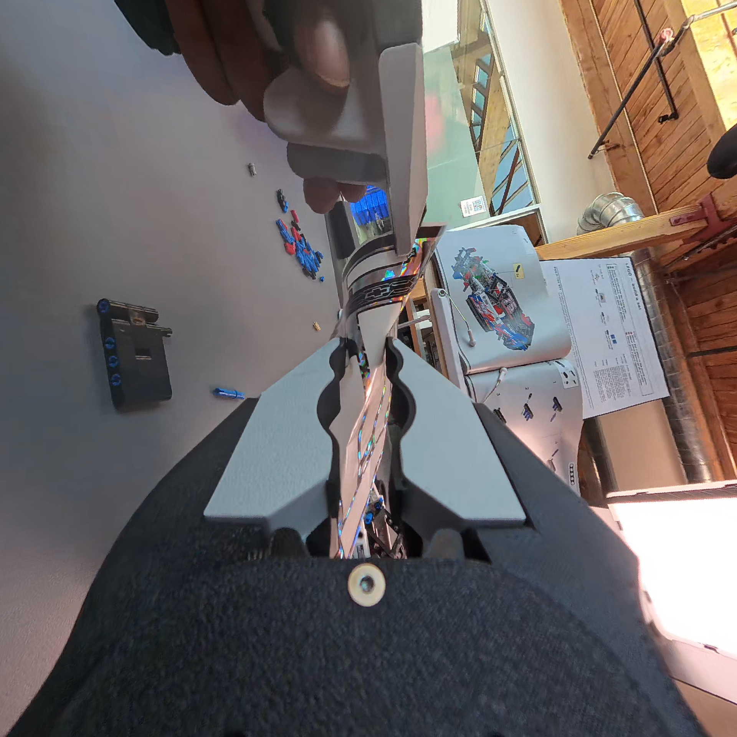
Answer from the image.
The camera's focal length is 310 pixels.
1. Is the camera closer to pixel (714, 603) than to pixel (111, 95)? Write 1 for yes and 0 for no.
0
2. Check whether pixel (648, 451) lies at a greater depth than pixel (346, 66). Write 1 for yes and 0 for no.
1
3. Say the depth of pixel (106, 439).
Roughly 128 millimetres.
4. I want to know how far pixel (616, 427) is from the camera.
Approximately 3446 millimetres.
